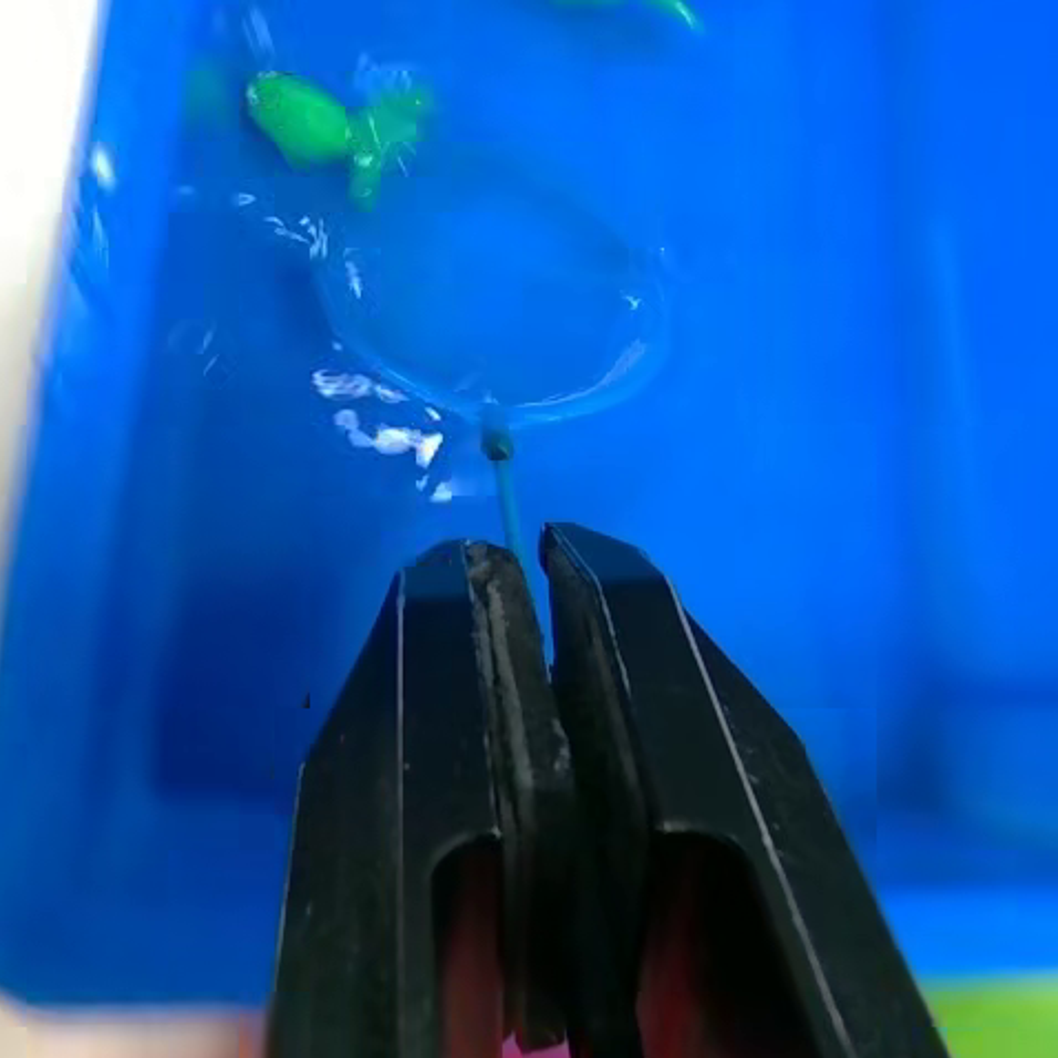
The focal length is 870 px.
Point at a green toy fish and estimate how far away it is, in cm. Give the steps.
Position in the image: (310, 127)
Endpoints: (264, 133), (413, 149)
Apparent size = sqrt((413 - 264)^2 + (149 - 133)^2) = 150 px
True size: about 2.9 cm
Depth = focal length * true size / apparent size = 870 * 2.9 / 150 = 16.8 cm
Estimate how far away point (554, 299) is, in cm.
17.7
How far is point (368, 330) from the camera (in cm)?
16.4
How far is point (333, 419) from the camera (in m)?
0.157
